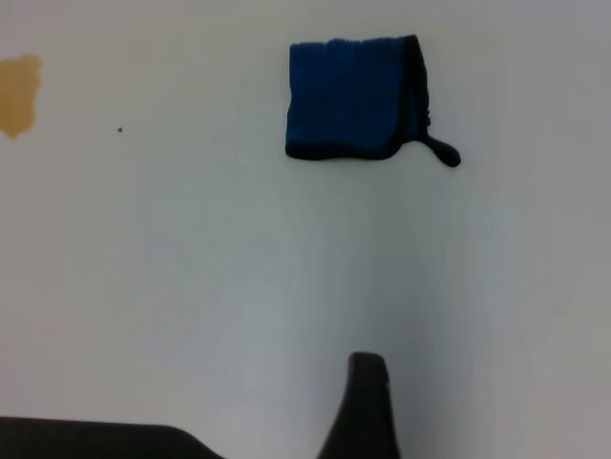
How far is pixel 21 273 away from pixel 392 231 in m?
0.308

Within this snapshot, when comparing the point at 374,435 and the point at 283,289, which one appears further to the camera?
the point at 283,289

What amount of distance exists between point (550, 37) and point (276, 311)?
348 mm

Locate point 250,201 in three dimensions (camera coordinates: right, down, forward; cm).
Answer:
(-4.2, -2.8, 49.4)

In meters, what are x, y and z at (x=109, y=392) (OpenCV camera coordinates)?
(-0.151, 0.125, 0.462)

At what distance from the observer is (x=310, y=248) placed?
0.485 meters

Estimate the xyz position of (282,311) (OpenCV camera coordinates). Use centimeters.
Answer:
(-1.5, 6.3, 47.4)

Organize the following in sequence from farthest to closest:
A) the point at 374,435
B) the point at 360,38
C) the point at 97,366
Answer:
1. the point at 360,38
2. the point at 97,366
3. the point at 374,435

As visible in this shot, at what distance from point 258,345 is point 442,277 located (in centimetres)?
16.1

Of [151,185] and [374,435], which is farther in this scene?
[151,185]

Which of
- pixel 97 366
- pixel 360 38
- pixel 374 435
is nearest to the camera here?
pixel 374 435

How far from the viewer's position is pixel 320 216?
491 mm

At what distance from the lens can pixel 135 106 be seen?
0.512 m

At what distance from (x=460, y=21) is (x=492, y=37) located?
1.26 inches

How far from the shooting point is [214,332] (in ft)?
1.544

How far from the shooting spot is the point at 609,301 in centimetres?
47.7

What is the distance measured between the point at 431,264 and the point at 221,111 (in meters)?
0.224

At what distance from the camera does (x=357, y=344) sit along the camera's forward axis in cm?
46.9

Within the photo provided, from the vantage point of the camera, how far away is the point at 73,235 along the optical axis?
48.7cm

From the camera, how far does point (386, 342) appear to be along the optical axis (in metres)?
0.469

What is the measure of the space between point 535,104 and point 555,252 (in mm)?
133

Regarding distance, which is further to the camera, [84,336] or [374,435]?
[84,336]

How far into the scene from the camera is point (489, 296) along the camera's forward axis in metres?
0.477
